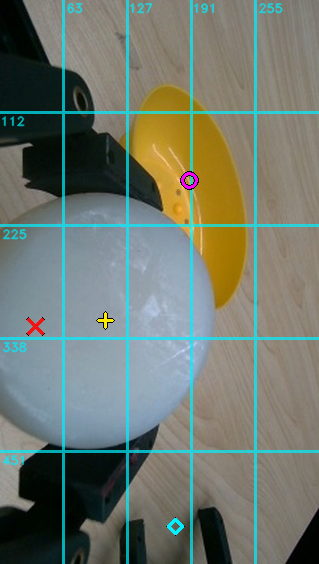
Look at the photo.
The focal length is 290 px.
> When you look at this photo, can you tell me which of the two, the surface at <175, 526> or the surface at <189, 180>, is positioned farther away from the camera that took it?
The farther one is the surface at <175, 526>.
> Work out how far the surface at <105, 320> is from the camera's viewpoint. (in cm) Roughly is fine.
7 cm from the camera.
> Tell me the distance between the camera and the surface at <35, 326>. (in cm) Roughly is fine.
About 6 cm.
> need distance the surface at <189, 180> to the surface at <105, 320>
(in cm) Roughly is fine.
That's roughly 15 cm.
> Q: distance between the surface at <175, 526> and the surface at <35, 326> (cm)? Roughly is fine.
That's roughly 29 cm.
